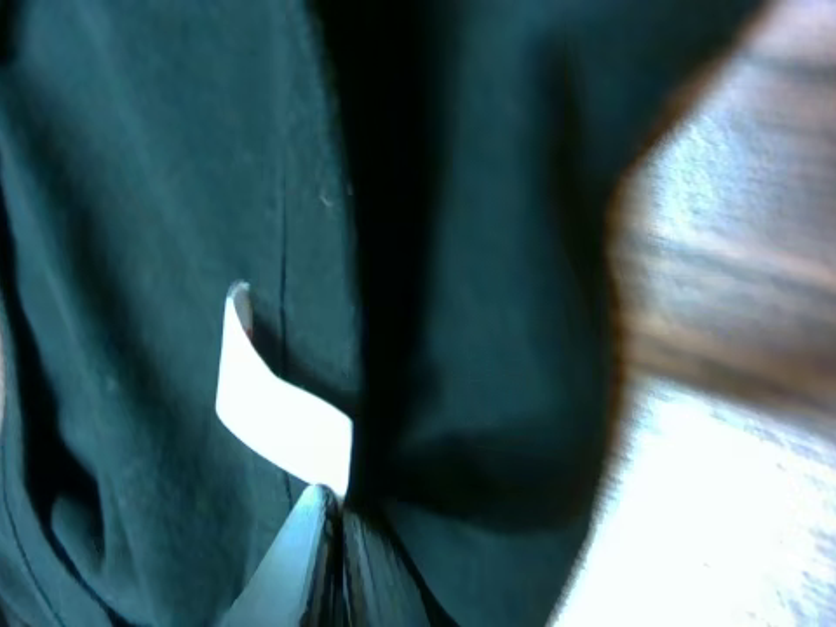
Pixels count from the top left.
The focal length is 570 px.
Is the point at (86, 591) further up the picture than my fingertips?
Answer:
no
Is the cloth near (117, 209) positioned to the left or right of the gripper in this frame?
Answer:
left
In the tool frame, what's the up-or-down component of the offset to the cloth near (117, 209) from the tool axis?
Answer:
1in up
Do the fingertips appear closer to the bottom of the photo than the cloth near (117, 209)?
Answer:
yes
